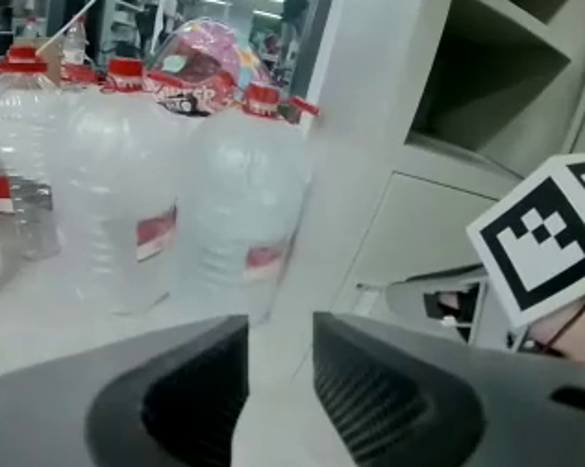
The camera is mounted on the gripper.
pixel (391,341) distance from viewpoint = 9.2 centimeters
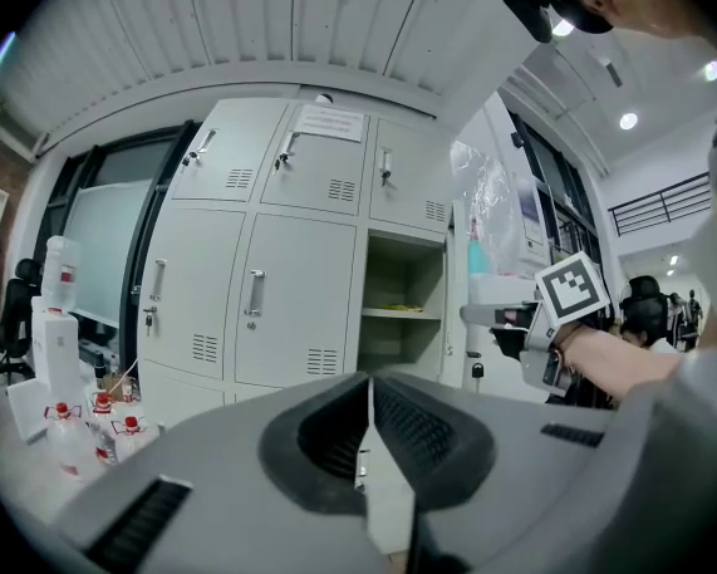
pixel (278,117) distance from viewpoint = 48.0 centimeters
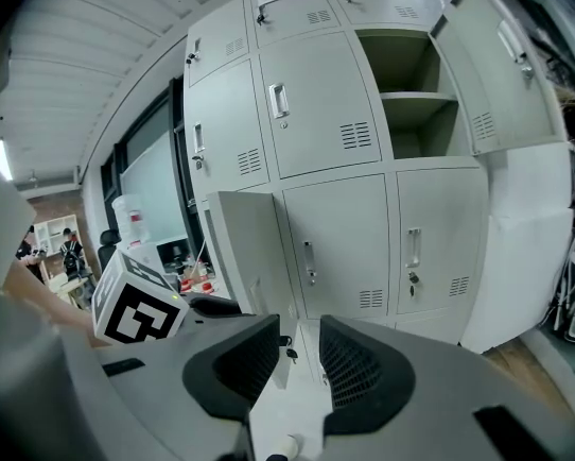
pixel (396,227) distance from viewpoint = 35.9 centimeters
